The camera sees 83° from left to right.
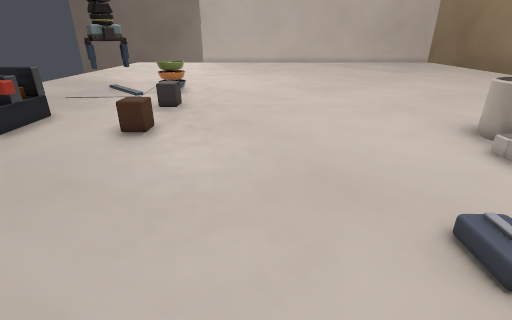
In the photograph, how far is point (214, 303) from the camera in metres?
0.199

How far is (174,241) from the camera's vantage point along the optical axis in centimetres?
26.0

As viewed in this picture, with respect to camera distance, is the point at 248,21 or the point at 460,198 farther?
the point at 248,21

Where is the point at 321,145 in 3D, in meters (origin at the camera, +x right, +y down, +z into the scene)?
(0.110, -0.024, 0.489)

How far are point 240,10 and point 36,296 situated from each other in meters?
2.069

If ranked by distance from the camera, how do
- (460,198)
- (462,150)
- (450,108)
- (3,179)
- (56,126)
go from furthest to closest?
(450,108) > (56,126) > (462,150) > (3,179) > (460,198)

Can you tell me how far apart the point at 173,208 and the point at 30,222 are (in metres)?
0.137

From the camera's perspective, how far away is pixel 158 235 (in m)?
0.268

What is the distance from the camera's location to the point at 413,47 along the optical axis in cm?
202.5

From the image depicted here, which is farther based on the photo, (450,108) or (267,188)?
(450,108)

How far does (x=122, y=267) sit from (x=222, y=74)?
1.287 m

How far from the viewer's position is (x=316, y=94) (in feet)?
3.023

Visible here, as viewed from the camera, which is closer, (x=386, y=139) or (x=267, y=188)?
(x=267, y=188)

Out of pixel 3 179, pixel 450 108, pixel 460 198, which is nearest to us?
pixel 460 198

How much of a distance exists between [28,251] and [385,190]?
0.363 meters

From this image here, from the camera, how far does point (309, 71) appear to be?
5.028 ft

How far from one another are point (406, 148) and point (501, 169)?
123 millimetres

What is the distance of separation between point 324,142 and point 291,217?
0.241 m

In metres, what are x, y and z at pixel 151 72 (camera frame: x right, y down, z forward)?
(-0.538, -0.450, 1.498)

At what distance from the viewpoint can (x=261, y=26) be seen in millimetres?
1992

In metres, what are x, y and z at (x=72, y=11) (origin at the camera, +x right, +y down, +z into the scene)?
(-2.112, -1.709, 3.351)

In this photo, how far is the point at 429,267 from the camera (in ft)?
0.755

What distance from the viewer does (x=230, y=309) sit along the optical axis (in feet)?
0.640
